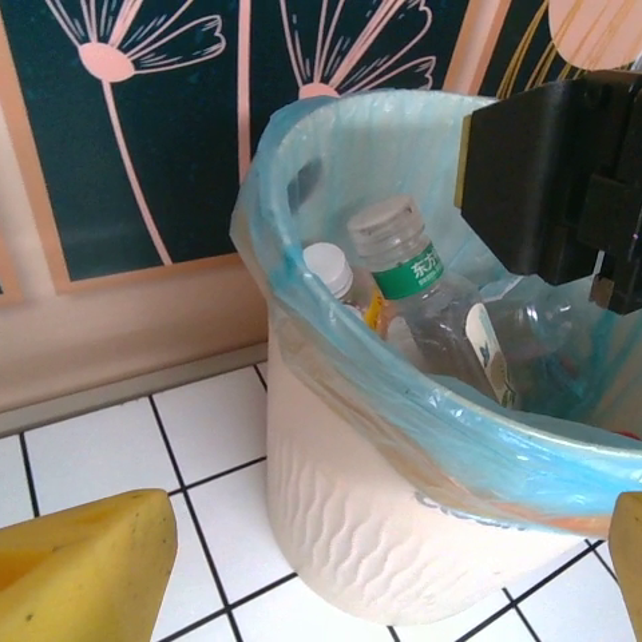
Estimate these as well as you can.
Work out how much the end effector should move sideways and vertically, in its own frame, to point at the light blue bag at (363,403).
1.0 cm to the left, 3.8 cm down
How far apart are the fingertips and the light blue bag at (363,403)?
9.7 cm
